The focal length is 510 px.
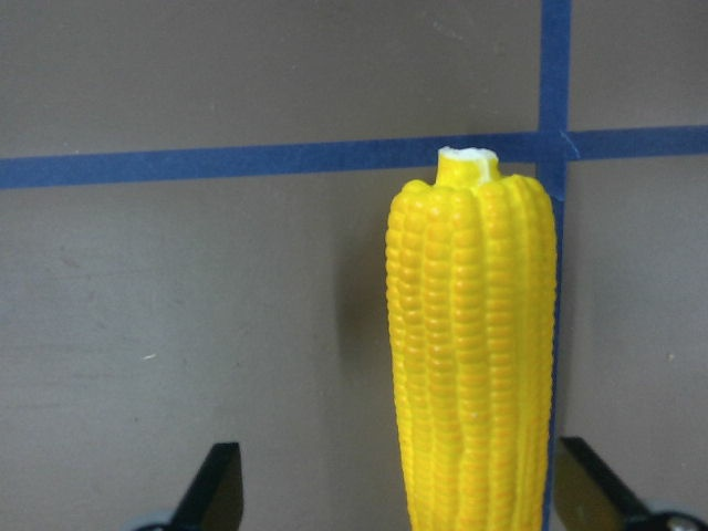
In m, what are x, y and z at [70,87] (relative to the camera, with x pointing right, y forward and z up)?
(-0.093, 0.168, 0.059)

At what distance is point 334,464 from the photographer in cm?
20.0

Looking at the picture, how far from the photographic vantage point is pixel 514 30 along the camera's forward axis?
168mm

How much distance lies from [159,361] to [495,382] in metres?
0.120

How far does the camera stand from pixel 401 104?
0.172 meters

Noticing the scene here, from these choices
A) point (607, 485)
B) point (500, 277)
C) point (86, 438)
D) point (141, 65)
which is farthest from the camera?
point (86, 438)

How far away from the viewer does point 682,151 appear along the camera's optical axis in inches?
7.01

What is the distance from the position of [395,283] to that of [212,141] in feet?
0.259

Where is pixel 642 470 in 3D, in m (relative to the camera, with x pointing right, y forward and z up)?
(0.115, 0.205, -0.082)

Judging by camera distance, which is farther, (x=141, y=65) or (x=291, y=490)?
(x=291, y=490)

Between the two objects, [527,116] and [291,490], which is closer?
[527,116]

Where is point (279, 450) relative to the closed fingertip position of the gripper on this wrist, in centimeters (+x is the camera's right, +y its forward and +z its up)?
(-4.2, 3.8, -1.3)

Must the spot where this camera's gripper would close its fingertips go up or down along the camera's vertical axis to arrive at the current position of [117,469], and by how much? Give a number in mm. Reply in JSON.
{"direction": "down", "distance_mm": 20}

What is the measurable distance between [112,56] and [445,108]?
0.110 meters

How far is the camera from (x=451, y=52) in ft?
0.554

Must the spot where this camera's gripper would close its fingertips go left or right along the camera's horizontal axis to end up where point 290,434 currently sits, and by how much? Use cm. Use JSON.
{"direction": "left", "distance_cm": 3.7}

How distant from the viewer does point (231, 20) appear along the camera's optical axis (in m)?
0.165

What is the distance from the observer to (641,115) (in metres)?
0.175

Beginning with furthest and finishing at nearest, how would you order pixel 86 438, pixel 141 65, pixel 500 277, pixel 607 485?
1. pixel 86 438
2. pixel 141 65
3. pixel 500 277
4. pixel 607 485

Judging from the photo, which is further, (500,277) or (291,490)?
(291,490)

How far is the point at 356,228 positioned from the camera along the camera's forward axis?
0.180 meters

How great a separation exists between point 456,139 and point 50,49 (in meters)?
0.136

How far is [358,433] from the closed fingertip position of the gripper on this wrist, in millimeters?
39

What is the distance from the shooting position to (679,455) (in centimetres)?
20.4

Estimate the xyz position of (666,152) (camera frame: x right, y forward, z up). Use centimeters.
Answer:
(10.8, 17.8, 4.0)

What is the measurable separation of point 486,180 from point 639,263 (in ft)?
0.271

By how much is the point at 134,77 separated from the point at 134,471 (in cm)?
14.5
